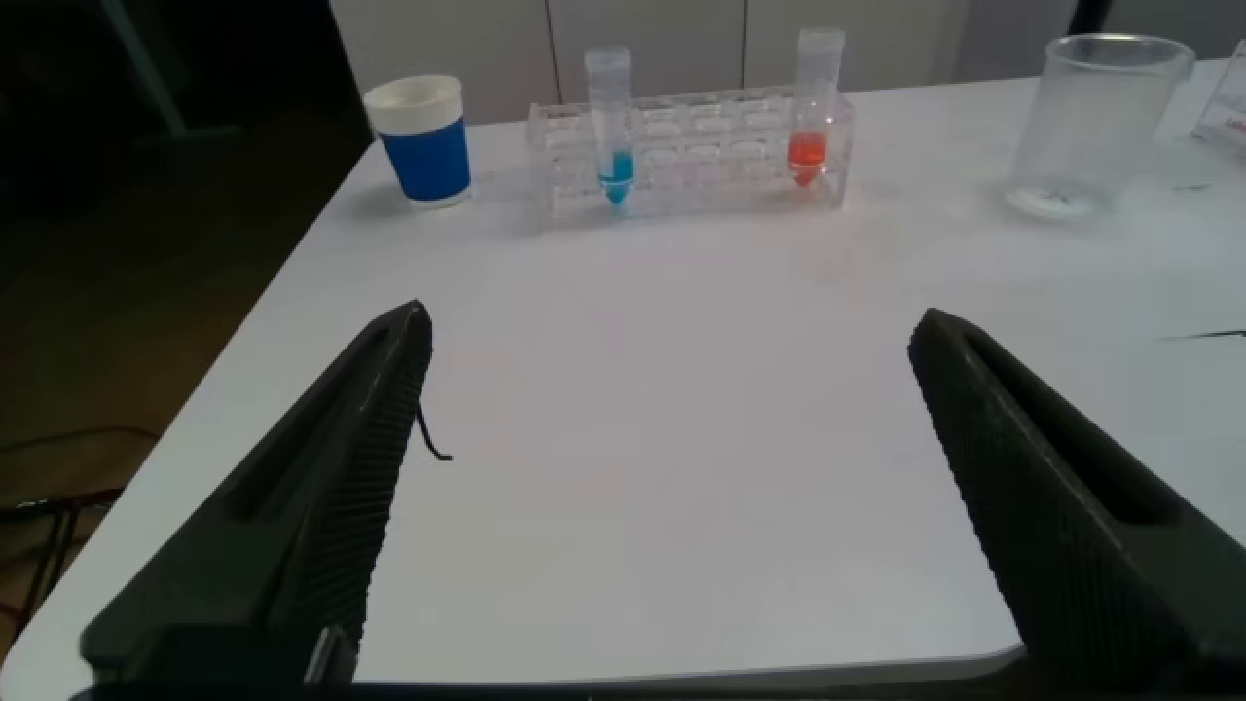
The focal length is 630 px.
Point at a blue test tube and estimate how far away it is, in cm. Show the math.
Location: (608, 61)
Endpoints: (607, 47), (611, 201)
Size in the image = √((611 - 607)² + (201 - 47)²) = 154 px
Physical size ≈ 10.8 cm
Depth = focal length · physical size / size in the image = 630 · 10.8 / 154 = 44.2 cm
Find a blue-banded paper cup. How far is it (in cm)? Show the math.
Location: (425, 152)
Endpoints: (411, 79), (424, 206)
Size in the image = √((424 - 411)² + (206 - 79)²) = 128 px
Physical size ≈ 10.6 cm
Depth = focal length · physical size / size in the image = 630 · 10.6 / 128 = 52.2 cm
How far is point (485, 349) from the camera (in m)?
0.39
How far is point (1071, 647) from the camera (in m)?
0.07
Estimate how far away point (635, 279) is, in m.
0.44
